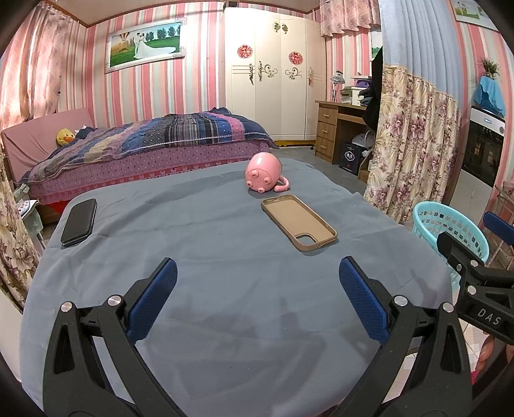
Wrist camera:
Question: Does sliding the tan phone case @ (291,215) across to the white wardrobe @ (275,68) bring it closer to the camera or take it farther from the camera?
A) farther
B) closer
Answer: A) farther

Question: is the white wardrobe @ (275,68) closer to the camera than the pink pig mug @ (263,174) or farther? choose one please
A) closer
B) farther
Answer: B) farther

Question: The tan phone case @ (291,215) is the goal; which way does the grey-blue cloth @ (257,329) move relative to the camera: farther or closer?
A) closer
B) farther
Answer: B) farther

Question: Is the 10 centimeters opening of the gripper wide enough for the pink pig mug @ (263,174)?
A) No
B) Yes
Answer: B) Yes

Question: Considering only the vertical axis of the image, is the tan phone case @ (291,215) down or up from the grey-blue cloth @ (257,329)?
A) up
B) down
Answer: A) up

